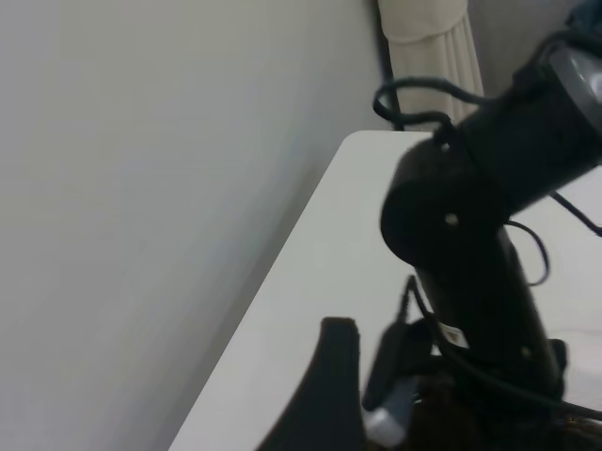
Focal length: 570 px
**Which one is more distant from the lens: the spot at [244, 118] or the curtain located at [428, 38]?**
the curtain located at [428, 38]

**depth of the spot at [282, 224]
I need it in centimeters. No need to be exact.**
approximately 106 centimeters

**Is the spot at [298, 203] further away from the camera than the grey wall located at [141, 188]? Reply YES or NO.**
YES

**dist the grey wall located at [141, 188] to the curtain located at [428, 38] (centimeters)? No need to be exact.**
approximately 76 centimeters

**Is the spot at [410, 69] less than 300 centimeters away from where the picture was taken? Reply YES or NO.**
YES

